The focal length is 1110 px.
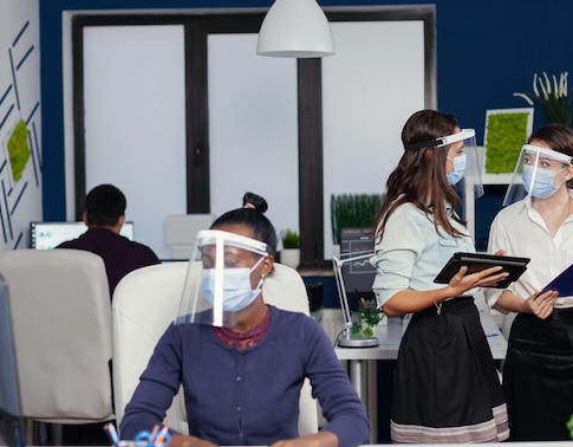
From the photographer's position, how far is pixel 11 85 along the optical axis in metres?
5.22

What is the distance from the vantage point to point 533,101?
18.1 ft

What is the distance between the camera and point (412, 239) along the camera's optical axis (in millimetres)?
2993

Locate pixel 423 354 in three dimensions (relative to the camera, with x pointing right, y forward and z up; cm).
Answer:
(37, 301, -35)

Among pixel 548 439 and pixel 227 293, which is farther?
pixel 548 439

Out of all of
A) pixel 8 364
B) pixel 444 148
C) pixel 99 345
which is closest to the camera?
pixel 8 364

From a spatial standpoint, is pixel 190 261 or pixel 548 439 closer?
pixel 190 261

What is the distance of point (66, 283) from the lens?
3787mm

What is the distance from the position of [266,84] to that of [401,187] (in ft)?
9.34

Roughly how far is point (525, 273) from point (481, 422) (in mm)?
546

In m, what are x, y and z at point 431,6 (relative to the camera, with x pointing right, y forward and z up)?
(0.74, 5.62, 1.10)

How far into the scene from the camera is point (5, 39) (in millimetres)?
5144

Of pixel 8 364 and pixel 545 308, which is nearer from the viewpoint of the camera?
pixel 8 364

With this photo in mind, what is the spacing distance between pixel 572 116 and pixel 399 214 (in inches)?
105

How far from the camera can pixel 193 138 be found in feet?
19.1

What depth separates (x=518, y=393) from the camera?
10.7ft

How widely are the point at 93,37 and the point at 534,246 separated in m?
3.24

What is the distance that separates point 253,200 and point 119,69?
1.50 metres

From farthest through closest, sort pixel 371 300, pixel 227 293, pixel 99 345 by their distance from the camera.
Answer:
1. pixel 371 300
2. pixel 99 345
3. pixel 227 293

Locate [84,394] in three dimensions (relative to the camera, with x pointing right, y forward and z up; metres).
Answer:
(-0.71, 3.88, -0.60)

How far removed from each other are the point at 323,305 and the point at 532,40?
1687 millimetres

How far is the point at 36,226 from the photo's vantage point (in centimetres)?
537

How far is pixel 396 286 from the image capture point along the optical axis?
2981 millimetres
